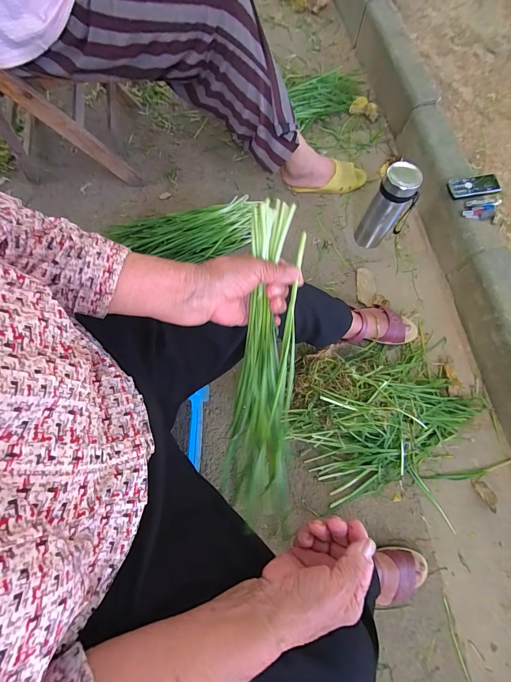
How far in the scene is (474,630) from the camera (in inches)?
26.63

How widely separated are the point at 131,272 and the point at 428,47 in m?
1.479

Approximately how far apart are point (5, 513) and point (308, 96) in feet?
4.341

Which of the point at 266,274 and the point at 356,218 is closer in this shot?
the point at 266,274

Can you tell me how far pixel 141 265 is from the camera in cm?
31.3

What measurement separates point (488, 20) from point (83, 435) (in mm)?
1835

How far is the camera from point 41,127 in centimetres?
103.0

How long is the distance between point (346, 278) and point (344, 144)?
1.697ft

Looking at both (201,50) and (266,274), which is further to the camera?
(201,50)

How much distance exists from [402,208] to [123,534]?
0.894 m

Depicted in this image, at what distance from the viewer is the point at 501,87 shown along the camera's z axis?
43.20 inches

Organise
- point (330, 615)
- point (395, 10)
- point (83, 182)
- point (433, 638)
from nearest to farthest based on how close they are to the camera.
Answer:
point (330, 615) < point (433, 638) < point (83, 182) < point (395, 10)

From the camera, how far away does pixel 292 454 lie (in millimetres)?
765

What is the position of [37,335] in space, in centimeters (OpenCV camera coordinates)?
(-15.4, -0.4, 22.6)

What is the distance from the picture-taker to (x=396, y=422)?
28.30 inches

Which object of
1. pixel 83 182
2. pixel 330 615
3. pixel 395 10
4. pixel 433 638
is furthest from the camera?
pixel 395 10

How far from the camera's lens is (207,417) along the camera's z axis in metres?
0.784

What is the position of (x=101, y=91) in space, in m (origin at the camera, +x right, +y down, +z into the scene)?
(-0.535, -0.867, 1.115)

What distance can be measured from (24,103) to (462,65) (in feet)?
4.486

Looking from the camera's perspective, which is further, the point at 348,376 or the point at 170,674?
the point at 348,376

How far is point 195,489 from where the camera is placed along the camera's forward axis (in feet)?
1.300

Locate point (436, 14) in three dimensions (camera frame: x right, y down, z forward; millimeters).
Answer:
(673, -1217, 1195)

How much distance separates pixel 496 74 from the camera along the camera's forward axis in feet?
3.665
